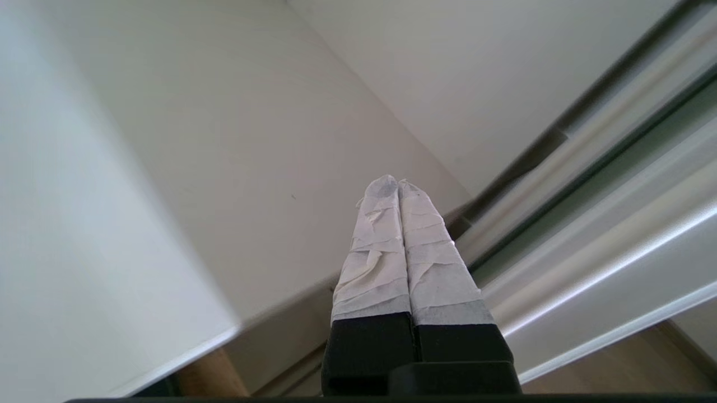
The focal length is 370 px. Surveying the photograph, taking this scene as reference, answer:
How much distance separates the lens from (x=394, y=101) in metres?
0.520

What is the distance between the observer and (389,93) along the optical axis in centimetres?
52.1
